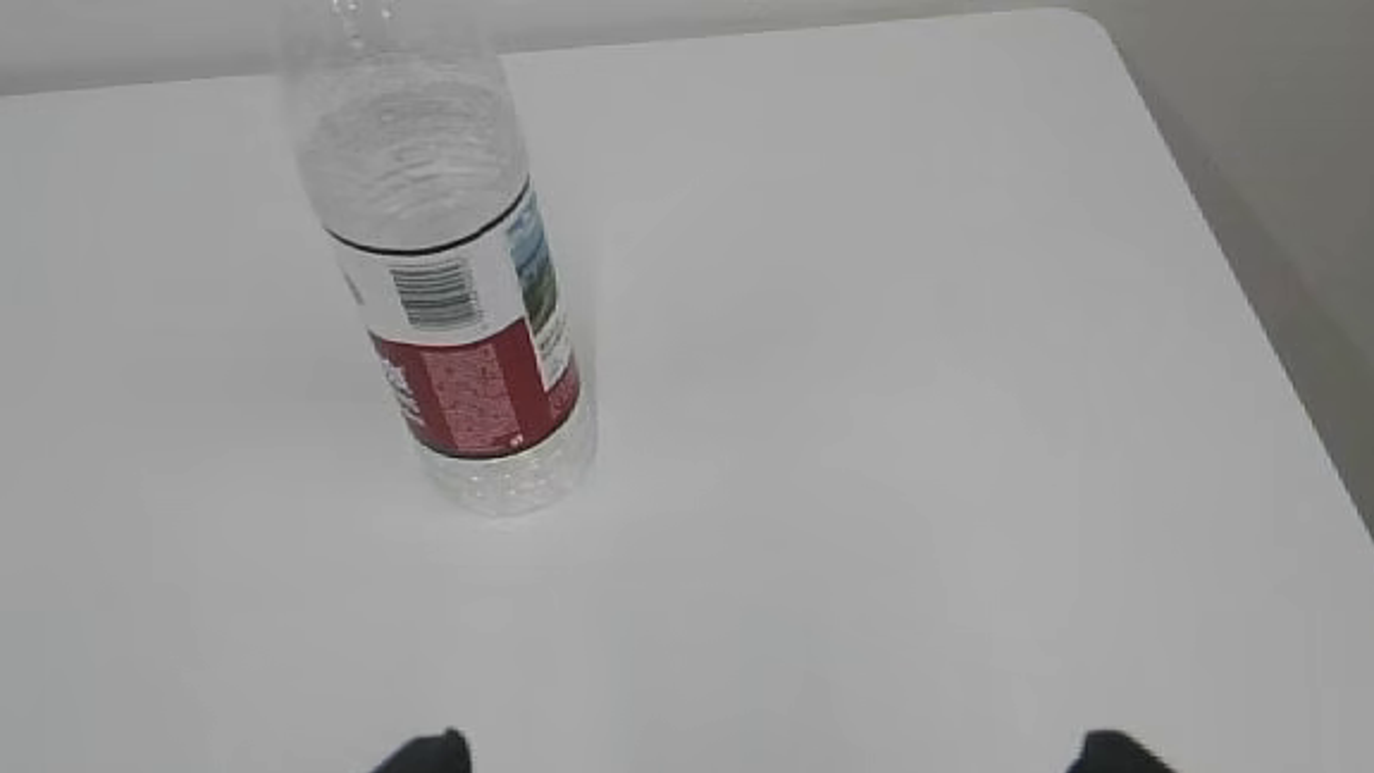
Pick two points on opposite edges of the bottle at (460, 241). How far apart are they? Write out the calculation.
True size ~ 5.8 cm
Edges: (343, 272), (539, 221)
Size in the image = sqrt((539 - 343)**2 + (272 - 221)**2) = 203 px
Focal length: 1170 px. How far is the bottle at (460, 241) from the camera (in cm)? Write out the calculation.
Distance from the camera = focal length * true size / size in the image = 1170 * 5.8 / 203 = 33.4 cm
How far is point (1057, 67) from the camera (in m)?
0.593
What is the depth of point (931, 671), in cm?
37.3
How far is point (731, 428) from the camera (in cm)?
44.5
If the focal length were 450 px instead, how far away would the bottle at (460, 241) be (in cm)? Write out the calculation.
Distance from the camera = focal length * true size / size in the image = 450 * 5.8 / 203 = 12.9 cm
